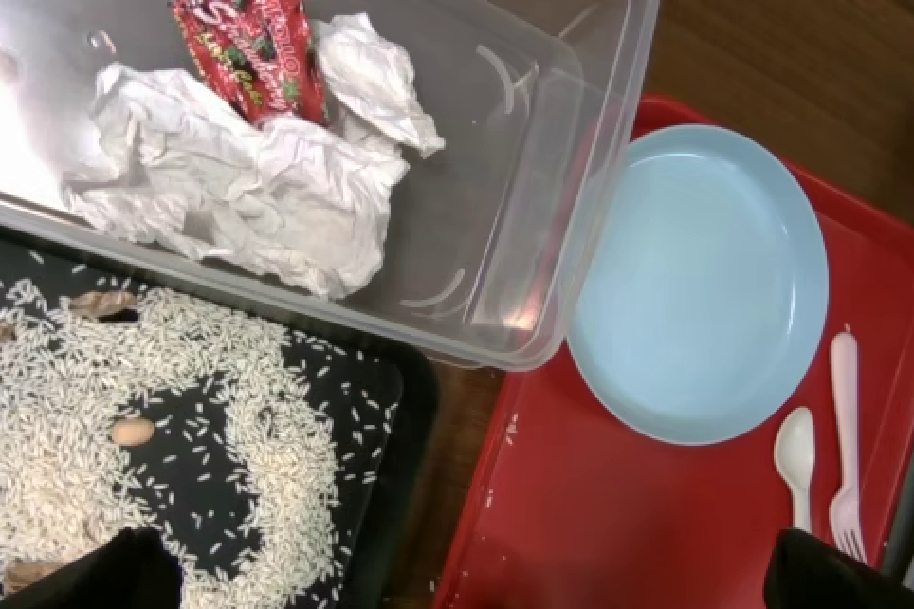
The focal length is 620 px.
Is the gripper currently to the right of the light-blue bowl at (702, 304), so that it must move left?
No.
What lateral correction lines the TCP up with the red wrapper at (247, 35) (cm)? Tell me briefly.
10.0 centimeters left or so.
Project the fingertip-to-light-blue bowl at (702, 304) vector onto the approach axis: how long is it (cm)? Tell me briefly.
I'd say 27.9 centimeters.
